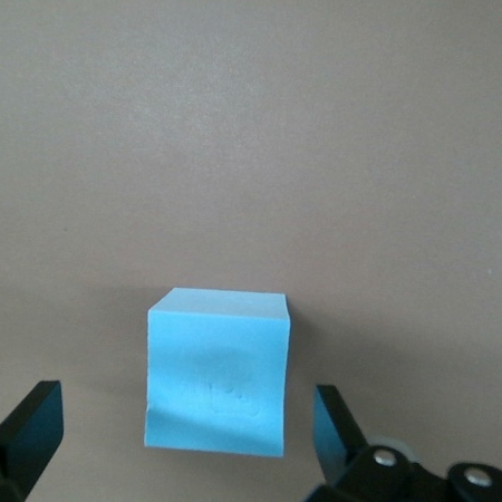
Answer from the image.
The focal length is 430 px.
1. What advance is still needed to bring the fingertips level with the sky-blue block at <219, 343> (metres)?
about 0.014 metres
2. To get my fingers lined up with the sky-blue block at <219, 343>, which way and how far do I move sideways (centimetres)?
right by 1.0 centimetres
